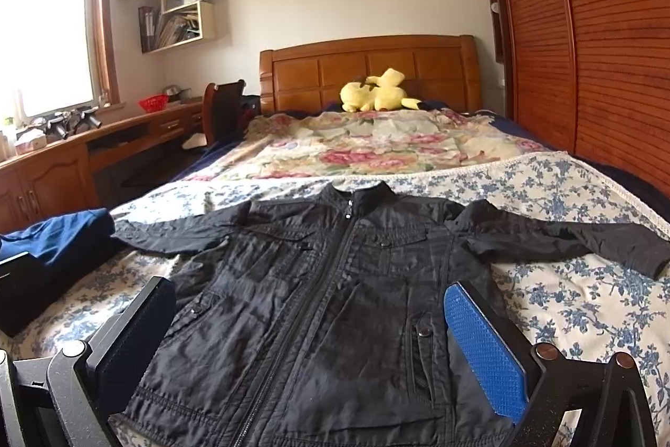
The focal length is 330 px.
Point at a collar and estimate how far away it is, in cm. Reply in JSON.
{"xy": [361, 202], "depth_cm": 72.1}
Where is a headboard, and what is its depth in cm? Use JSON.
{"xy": [305, 78], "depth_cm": 207.5}
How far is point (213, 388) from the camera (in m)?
0.277
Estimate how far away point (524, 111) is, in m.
1.397
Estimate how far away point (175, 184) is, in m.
1.139
